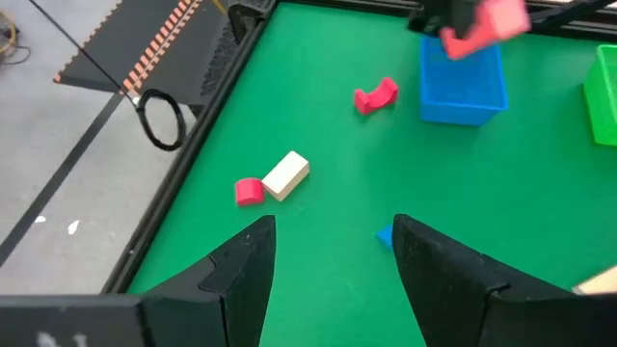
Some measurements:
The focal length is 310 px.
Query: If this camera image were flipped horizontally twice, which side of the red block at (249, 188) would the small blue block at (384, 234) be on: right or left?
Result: right
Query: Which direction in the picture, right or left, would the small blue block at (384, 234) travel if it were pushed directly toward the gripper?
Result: left
